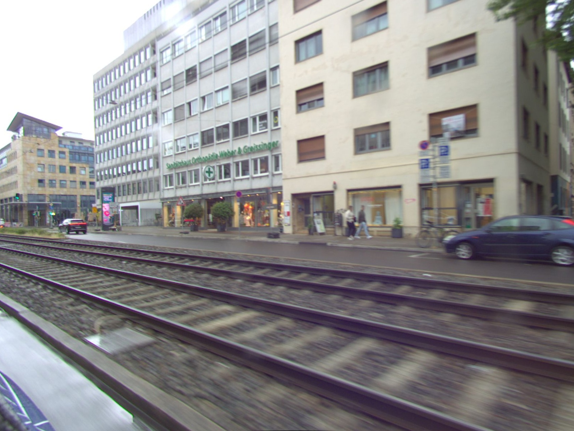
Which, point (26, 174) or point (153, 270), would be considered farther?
point (26, 174)

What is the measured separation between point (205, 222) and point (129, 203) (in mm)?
32958

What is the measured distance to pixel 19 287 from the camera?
837cm

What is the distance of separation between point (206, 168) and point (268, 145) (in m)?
7.13

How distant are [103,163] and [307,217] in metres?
56.3

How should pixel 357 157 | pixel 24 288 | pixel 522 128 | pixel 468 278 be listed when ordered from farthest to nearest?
pixel 357 157 > pixel 522 128 > pixel 24 288 > pixel 468 278

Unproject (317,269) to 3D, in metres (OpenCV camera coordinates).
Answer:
(0.81, 1.40, 9.54)

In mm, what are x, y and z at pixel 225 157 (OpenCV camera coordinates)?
(-5279, -4850, 31130)

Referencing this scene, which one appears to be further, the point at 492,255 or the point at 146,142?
the point at 146,142

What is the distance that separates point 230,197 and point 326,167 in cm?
1111

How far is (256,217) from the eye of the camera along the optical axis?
2825 cm

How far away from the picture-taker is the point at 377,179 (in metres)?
19.8

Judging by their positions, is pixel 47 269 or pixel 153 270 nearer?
pixel 153 270

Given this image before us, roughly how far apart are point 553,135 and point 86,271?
110 feet

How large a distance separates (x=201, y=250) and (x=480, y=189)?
14.4 m

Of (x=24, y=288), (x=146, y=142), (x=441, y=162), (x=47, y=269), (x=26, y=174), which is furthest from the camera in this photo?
(x=26, y=174)

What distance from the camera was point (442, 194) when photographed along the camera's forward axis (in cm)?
2201

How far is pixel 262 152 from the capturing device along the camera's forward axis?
28.1 m

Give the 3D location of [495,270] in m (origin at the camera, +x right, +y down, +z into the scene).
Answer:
(5.42, 1.39, 9.18)

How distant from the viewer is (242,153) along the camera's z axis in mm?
29773

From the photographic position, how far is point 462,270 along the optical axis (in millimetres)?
9360

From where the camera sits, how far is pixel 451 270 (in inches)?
367

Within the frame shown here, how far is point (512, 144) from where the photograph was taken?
606 inches
